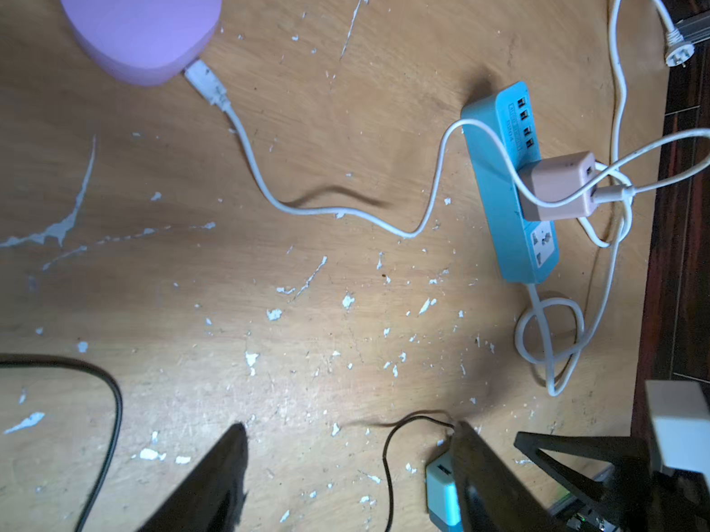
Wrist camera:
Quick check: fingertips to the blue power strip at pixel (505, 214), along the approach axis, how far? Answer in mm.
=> about 187 mm
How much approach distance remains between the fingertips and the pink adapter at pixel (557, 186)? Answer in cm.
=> about 15.8 cm
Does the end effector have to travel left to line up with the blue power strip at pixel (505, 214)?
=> no
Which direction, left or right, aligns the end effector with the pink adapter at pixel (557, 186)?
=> right
